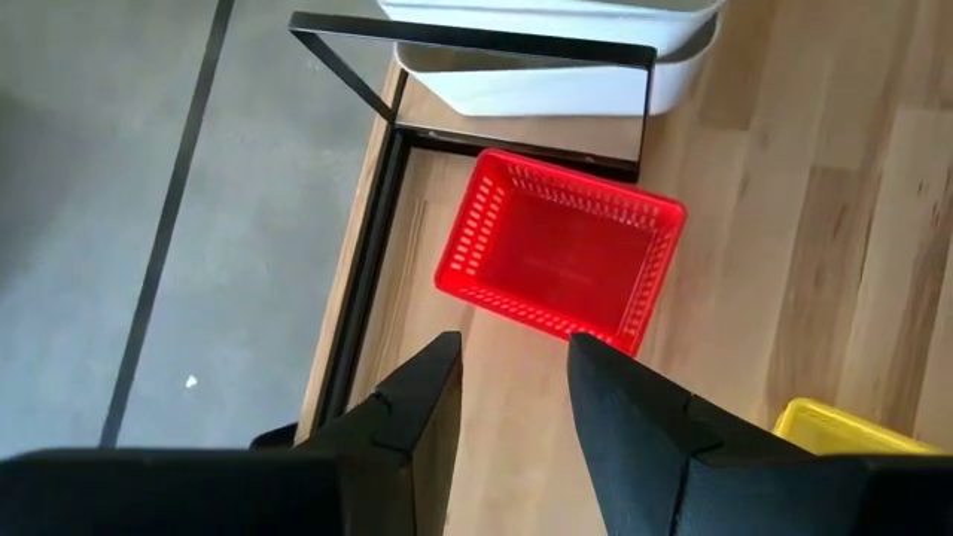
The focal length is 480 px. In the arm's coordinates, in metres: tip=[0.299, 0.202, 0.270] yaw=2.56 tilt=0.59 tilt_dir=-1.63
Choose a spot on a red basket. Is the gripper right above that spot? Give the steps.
Red basket: pixel (557, 259)
Going straight down, the gripper lands at: (609, 350)
Error right in the picture ~ -0.037 m
Error up in the picture ~ 0.073 m
Picture right, in the arm's axes = (cos(yaw), sin(yaw)) = (cos(2.56), sin(2.56)) = (-0.836, 0.549)
Picture up, in the arm's axes = (-sin(yaw), cos(yaw)) = (-0.549, -0.836)
Move = error right * picture right + error up * picture up = -0.037 * (-0.836, 0.549) + 0.073 * (-0.549, -0.836) = (-0.009, -0.081) m
Goal = tip + move = (0.299, 0.202) + (-0.009, -0.081) = (0.290, 0.121) m
Distance to move = sqrt((-0.009)**2 + (-0.081)**2) = 0.081 m
Lined up (within 0.02 m)? 0.081 >= 0.02, so no
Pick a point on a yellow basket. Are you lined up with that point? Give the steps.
Yellow basket: pixel (822, 429)
Going straight down, the gripper lands at: (609, 350)
Error right in the picture ~ 0.138 m
Error up in the picture ~ -0.054 m
Picture right, in the arm's axes = (cos(yaw), sin(yaw)) = (cos(2.56), sin(2.56)) = (-0.836, 0.549)
Picture up, in the arm's axes = (-sin(yaw), cos(yaw)) = (-0.549, -0.836)
Move = error right * picture right + error up * picture up = 0.138 * (-0.836, 0.549) + (-0.054) * (-0.549, -0.836) = (-0.086, 0.121) m
Goal = tip + move = (0.299, 0.202) + (-0.086, 0.121) = (0.213, 0.323) m
Distance to move = sqrt((-0.086)**2 + 0.121**2) = 0.148 m
Lined up (within 0.02 m)? 0.148 >= 0.02, so no
